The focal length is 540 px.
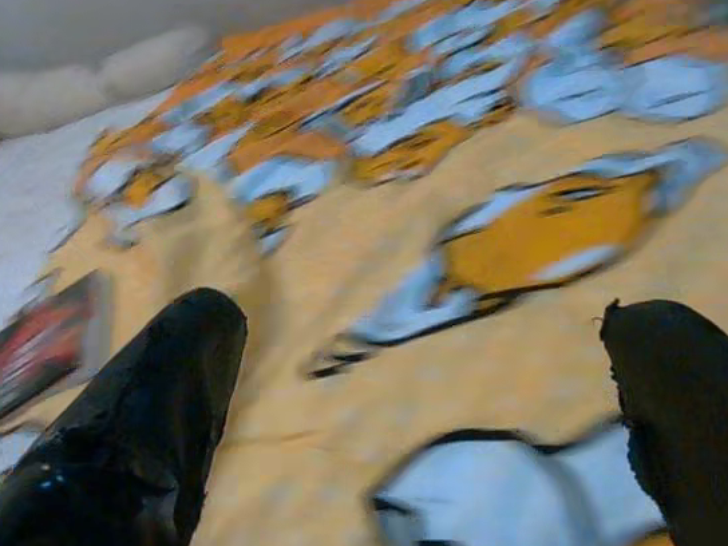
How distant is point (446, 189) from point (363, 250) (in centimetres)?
9.0

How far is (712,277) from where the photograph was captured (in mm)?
273

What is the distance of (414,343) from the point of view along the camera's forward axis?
0.306m

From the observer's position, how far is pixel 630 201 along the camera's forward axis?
1.106 ft

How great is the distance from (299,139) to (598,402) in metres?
0.504

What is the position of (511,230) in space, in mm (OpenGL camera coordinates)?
(98, 28, -355)

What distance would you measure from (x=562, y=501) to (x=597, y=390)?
5.5 cm

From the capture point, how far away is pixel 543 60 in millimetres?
582

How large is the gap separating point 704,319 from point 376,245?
319 mm

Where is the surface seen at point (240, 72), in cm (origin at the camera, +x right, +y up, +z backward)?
(-24.0, 38.7, -106.5)

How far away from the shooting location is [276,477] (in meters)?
0.274

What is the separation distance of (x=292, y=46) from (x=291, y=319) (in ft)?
2.980

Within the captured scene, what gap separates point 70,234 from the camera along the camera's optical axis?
593mm

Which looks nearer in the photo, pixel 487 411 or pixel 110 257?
pixel 487 411

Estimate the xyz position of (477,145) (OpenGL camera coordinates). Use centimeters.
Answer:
(10.1, 11.3, -47.9)

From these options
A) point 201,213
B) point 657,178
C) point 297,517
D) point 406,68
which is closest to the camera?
point 297,517

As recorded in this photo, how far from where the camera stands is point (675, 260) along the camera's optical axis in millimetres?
290

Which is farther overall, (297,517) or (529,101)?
(529,101)

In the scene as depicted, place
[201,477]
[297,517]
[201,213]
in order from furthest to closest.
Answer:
[201,213] > [297,517] > [201,477]

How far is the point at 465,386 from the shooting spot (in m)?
0.273

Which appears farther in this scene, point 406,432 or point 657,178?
point 657,178

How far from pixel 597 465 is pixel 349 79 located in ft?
2.292

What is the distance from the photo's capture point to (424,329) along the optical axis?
1.018 feet
